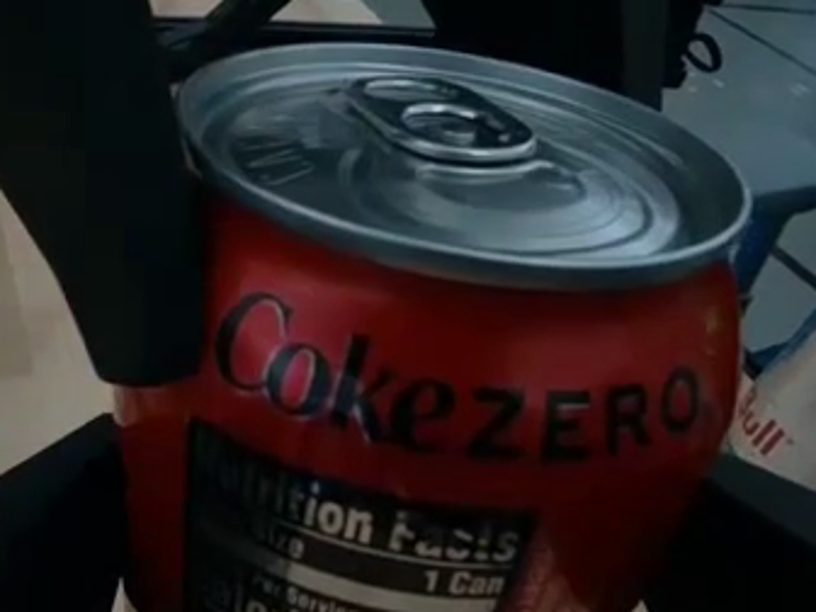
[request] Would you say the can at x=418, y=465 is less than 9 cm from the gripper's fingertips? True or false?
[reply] true
